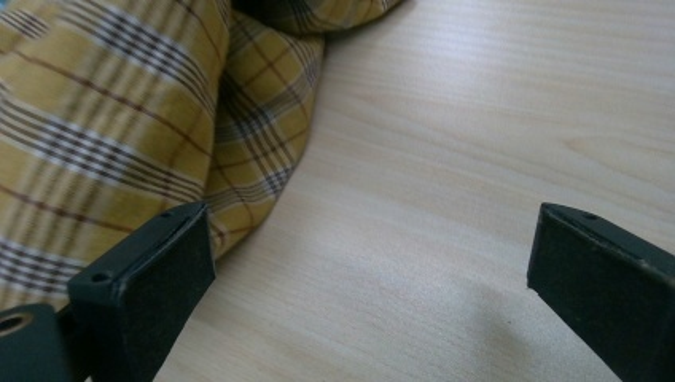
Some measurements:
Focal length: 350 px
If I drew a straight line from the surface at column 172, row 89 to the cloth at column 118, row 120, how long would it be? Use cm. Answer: Between the surface at column 172, row 89 and the cloth at column 118, row 120, the distance is 1.6cm.
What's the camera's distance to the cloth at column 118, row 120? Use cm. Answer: The distance between the camera and the cloth at column 118, row 120 comes out to 8.8cm.
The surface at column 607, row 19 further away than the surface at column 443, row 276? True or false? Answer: true
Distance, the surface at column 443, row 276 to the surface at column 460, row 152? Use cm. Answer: The Euclidean distance from the surface at column 443, row 276 to the surface at column 460, row 152 measures 5.7cm.
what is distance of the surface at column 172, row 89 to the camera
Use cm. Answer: In this image, the depth of the surface at column 172, row 89 is roughly 9.5cm.
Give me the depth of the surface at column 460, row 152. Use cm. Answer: The surface at column 460, row 152 lies at roughly 15.2cm from the camera.
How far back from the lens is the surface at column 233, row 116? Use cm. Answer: The z-distance from the camera to the surface at column 233, row 116 is 15.4cm.
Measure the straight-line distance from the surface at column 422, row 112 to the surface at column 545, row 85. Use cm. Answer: The Euclidean distance from the surface at column 422, row 112 to the surface at column 545, row 85 measures 6.0cm.
